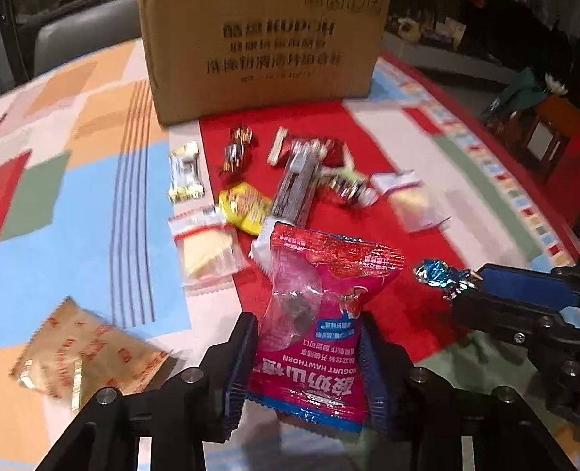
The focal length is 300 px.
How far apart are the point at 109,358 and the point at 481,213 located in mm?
290

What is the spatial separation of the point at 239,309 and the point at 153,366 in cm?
5.9

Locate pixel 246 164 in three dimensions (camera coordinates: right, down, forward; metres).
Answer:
(-0.035, -0.057, 0.236)

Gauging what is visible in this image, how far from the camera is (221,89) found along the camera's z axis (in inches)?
9.95

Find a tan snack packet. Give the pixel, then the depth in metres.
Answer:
[86, 358], 0.103 metres

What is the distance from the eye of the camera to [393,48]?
1.908 meters

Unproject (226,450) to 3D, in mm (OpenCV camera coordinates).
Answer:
(-33, 106, 118)

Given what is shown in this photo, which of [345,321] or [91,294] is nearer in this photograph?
[345,321]

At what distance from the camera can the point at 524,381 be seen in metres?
0.137

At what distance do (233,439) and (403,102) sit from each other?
388 millimetres

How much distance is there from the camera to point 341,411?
97 mm

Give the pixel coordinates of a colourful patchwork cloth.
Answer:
[42,244]

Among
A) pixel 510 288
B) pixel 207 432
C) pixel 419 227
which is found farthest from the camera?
pixel 419 227

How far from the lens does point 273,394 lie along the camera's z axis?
104mm

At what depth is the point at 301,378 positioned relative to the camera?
100 mm

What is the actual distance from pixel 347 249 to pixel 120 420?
0.321 ft

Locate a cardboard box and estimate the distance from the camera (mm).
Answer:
(263, 43), 228 mm

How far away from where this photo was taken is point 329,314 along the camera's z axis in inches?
3.96

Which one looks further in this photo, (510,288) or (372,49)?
(372,49)

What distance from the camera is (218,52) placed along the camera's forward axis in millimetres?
220

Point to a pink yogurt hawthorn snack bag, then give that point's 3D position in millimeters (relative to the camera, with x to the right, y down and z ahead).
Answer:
(324, 312), at (12, 27, 101)
